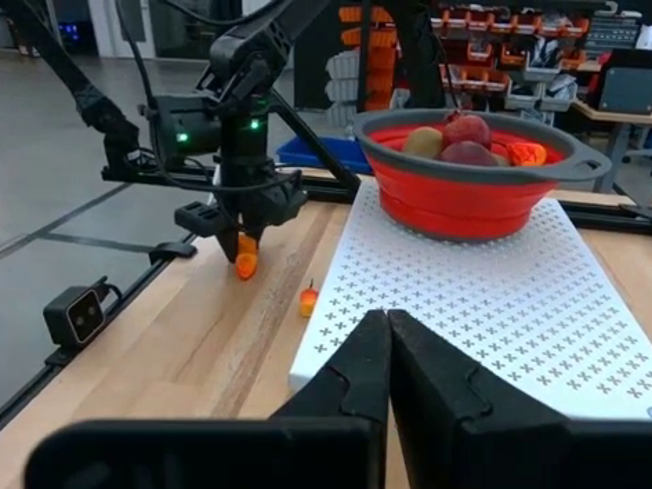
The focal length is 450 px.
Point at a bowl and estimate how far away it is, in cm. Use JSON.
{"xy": [456, 200], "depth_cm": 34.5}
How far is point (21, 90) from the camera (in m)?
5.330
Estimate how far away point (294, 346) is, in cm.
46.9
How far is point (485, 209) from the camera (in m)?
0.349
